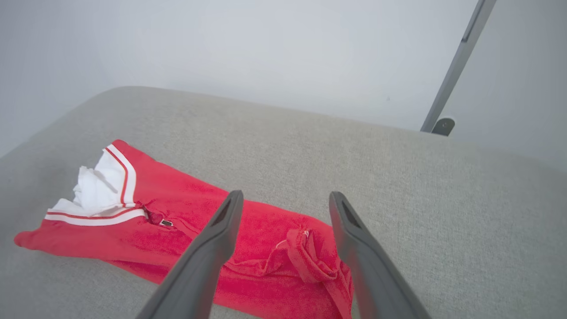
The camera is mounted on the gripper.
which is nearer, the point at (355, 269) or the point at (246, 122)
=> The point at (355, 269)
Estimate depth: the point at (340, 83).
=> 57.2 centimeters
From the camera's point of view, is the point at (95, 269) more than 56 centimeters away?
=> No
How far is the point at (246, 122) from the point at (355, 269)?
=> 38.2 centimeters
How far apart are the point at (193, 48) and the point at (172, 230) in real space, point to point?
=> 62.5 centimeters
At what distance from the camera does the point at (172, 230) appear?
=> 25.8 centimeters
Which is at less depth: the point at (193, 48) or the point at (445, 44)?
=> The point at (445, 44)
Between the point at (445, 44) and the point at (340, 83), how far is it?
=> 23.0 centimeters
